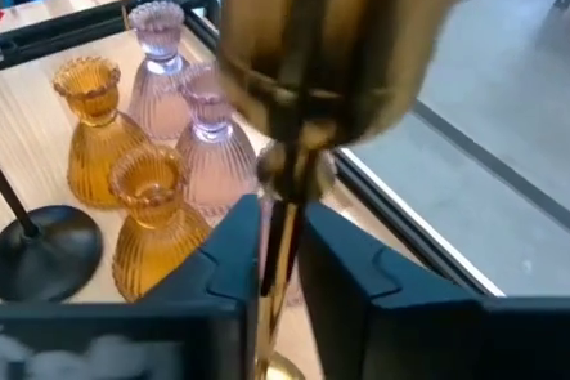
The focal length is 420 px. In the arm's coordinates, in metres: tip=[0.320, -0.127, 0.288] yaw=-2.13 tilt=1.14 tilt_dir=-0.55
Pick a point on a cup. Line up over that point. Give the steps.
Cup: pixel (331, 32)
Going straight down, the gripper lands: below the image
Error right in the image ≈ 0.003 m
Error up in the image ≈ -0.009 m, after correcting for the viewing angle (in raw pixels, the point is above the landing spot)
Image right, in the arm's axes = (cos(yaw), sin(yaw)) = (cos(-2.13), sin(-2.13)) = (-0.531, -0.848)
Image up, in the arm's axes = (-sin(yaw), cos(yaw)) = (0.848, -0.531)
Move = error right × image right + error up × image up = 0.003 × (-0.531, -0.848) + (-0.009) × (0.848, -0.531) = (-0.009, 0.002) m
Goal = tip + move = (0.320, -0.127) + (-0.009, 0.002) = (0.311, -0.125) m
Distance to move = √((-0.009)² + 0.002²) = 0.009 m
Lined up already (within 0.02 m)? 0.009 < 0.02, so yes
